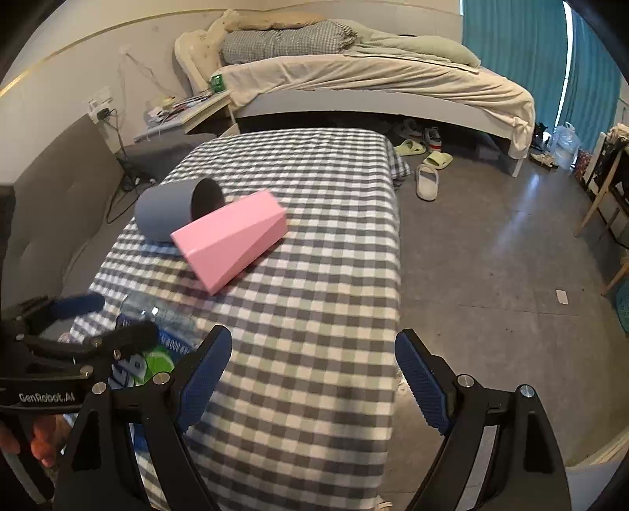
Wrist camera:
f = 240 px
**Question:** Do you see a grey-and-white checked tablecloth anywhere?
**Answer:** yes

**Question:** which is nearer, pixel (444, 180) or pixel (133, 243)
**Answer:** pixel (133, 243)

